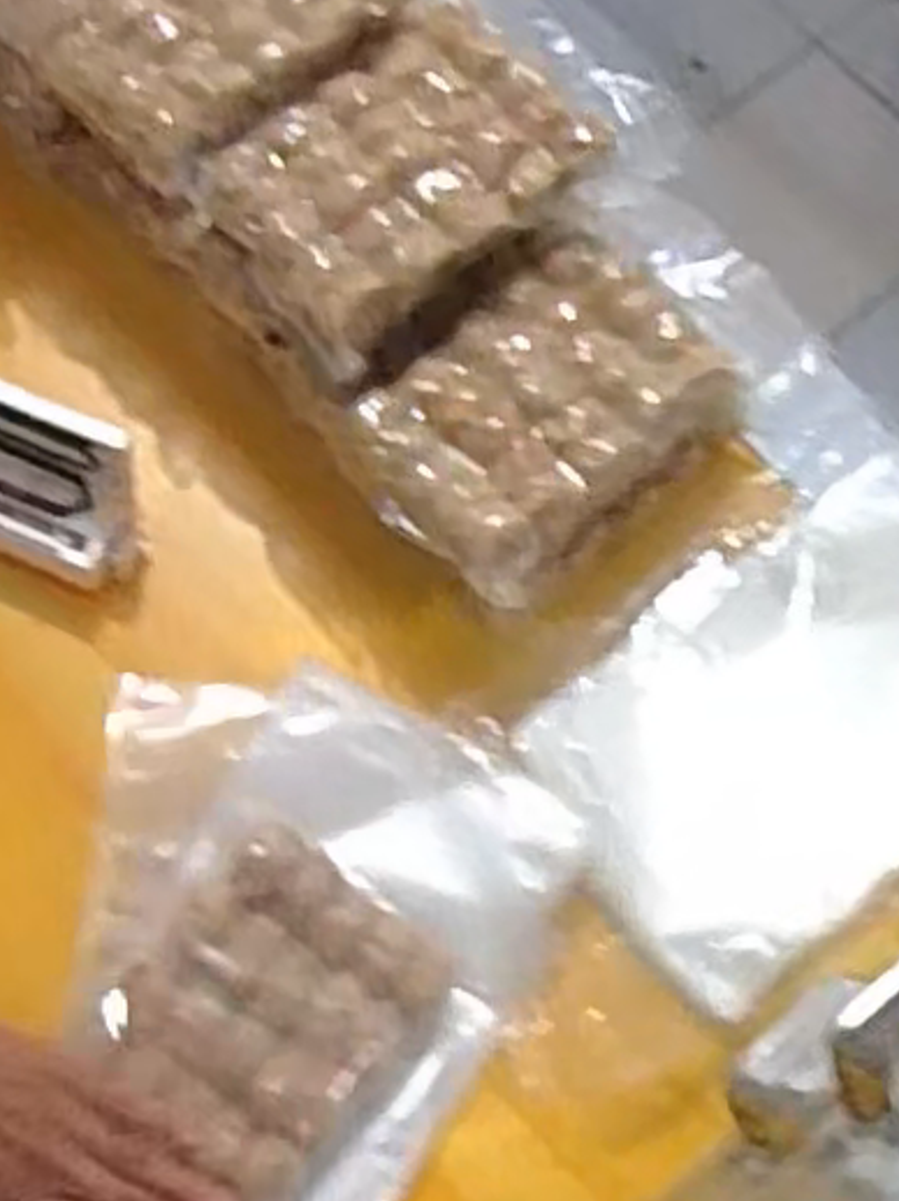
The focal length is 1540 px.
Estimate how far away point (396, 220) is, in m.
0.765
